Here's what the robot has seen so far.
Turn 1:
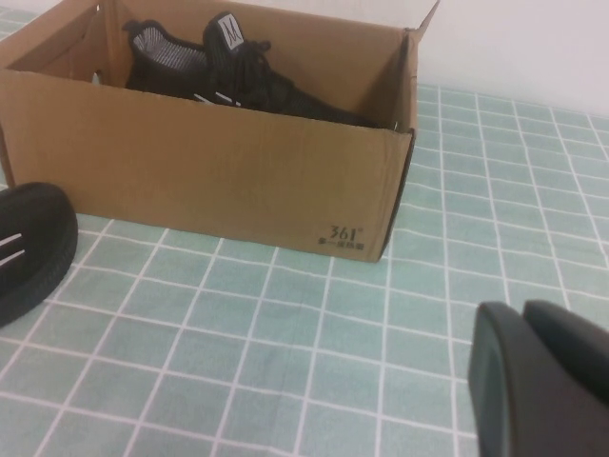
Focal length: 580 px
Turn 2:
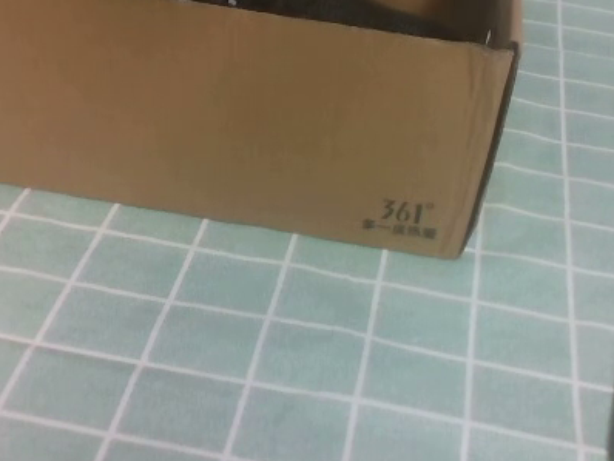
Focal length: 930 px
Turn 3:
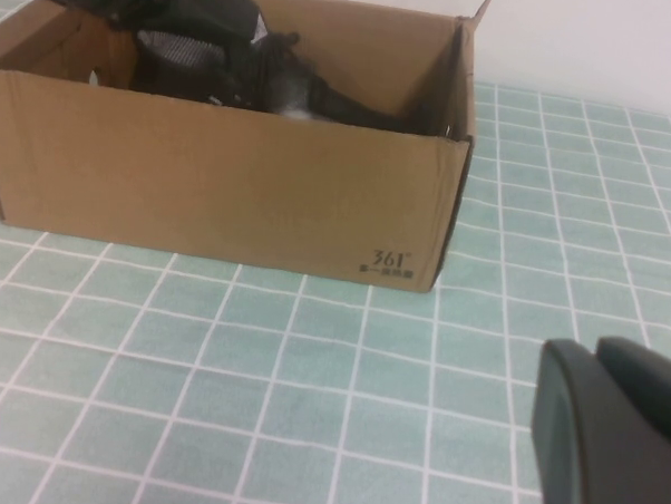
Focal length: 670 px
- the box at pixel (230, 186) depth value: 45.1 cm
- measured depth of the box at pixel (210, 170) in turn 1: 44.8 cm
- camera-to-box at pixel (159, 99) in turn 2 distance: 44.8 cm
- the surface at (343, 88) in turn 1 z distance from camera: 61.6 cm
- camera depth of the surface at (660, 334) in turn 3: 48.2 cm
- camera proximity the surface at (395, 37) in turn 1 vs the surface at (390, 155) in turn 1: the surface at (390, 155) in turn 1
